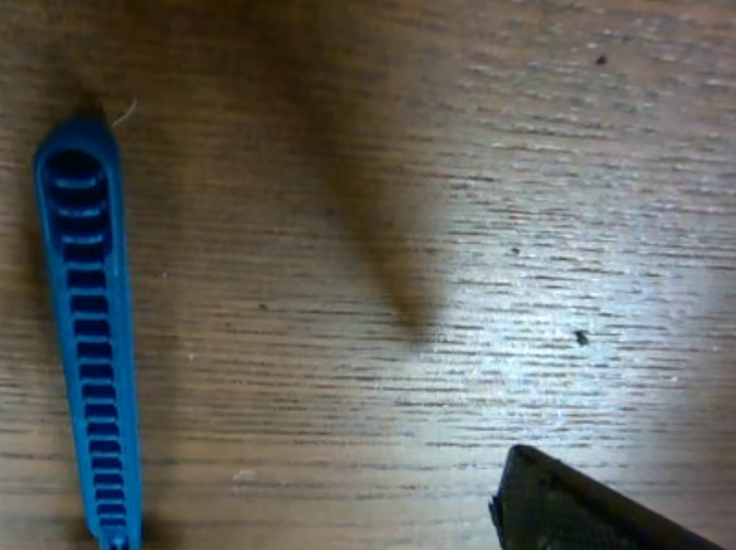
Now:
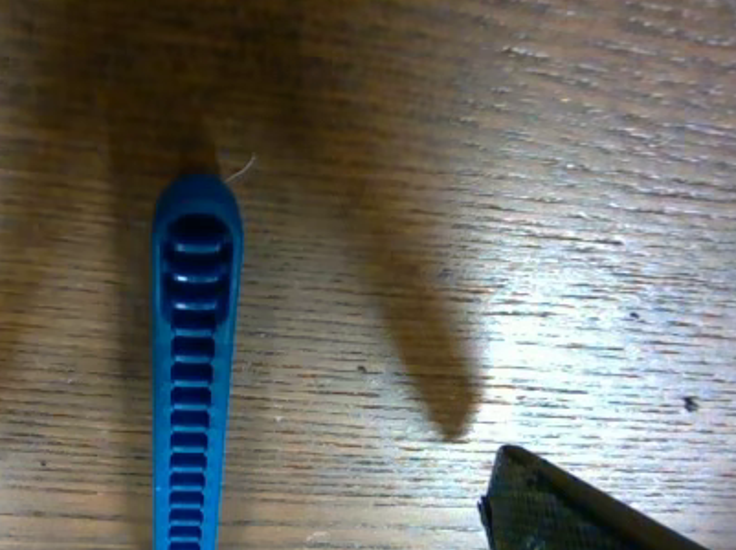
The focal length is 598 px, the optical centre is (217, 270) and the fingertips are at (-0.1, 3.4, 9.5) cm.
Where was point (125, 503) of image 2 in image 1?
[60, 442]
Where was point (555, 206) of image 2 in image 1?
[424, 144]
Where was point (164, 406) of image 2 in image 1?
[68, 338]
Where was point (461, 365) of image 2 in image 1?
[358, 302]
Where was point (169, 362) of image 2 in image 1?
[66, 294]
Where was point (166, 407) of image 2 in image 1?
[70, 340]
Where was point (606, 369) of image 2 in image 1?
[497, 304]
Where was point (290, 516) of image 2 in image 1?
[216, 454]
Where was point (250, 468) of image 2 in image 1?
[170, 406]
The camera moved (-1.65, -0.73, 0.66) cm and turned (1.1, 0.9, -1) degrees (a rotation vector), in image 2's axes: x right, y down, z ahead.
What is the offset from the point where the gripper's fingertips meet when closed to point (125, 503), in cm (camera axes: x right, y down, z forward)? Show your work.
Same point in image 1: (60, 442)
Lens distortion: small
Without the rotation = (60, 442) rotated by (-1.1, -0.9, 1) degrees = (46, 452)
Shift in x = 46 - 125 = -79 px
Pixels from centre = 46 - 217 = -171 px
Depth = (focal length * move right - pixels from centre * move ahead) / shift = (598 * (-1.65) - (-171) * 0.66) / (-79) = (-986.7 - (-112.86)) / (-79) = -873.84 / (-79) = 11.1 cm
Right of the camera = (x - centre x) * depth / focal length = (125 - 217) * 11.1 / 598 = -1.7 cm
Down from the camera = (y - centre y) * depth / focal length = (503 - 270) * 11.1 / 598 = 4.3 cm
From the fingertips = (right, down, depth) - fingertips = (-1.7, 4.3, 11.1) - (-0.1, 3.4, 9.5) = (-1.6, 0.9, 1.6) cm
Would closing now pinch that exact spot? maybe
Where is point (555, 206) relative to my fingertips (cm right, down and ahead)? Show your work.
Same point in image 1: (424, 144)
Lens distortion: small
Without the rotation = (424, 144) rotated by (-1.1, -0.9, 1) degrees = (415, 160)
Shift in x = 415 - 555 = -140 px
Pixels from centre = 415 - 217 = 198 px
Depth = (focal length * move right - pixels from centre * move ahead) / shift = (598 * (-1.65) - 198 * 0.66) / (-140) = (-986.7 - 130.68) / (-140) = -1117.38 / (-140) = 8.0 cm
Right of the camera = (x - centre x) * depth / focal length = (555 - 217) * 8.0 / 598 = 4.5 cm
Down from the camera = (y - centre y) * depth / focal length = (206 - 270) * 8.0 / 598 = -0.9 cm
From the fingertips = (right, down, depth) - fingertips = (4.5, -0.9, 8.0) - (-0.1, 3.4, 9.5) = (4.6, -4.3, -1.5) cm
Would closing now pinch that exact spot? no
